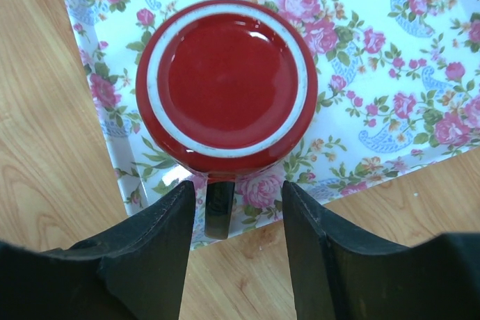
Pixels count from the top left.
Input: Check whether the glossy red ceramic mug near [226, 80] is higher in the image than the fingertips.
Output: yes
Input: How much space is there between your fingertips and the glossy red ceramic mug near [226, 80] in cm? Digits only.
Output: 5.3
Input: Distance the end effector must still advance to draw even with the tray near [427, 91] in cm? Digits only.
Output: 9.6
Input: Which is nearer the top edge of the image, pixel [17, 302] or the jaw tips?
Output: the jaw tips
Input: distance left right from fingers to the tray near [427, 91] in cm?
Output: right: 14.7
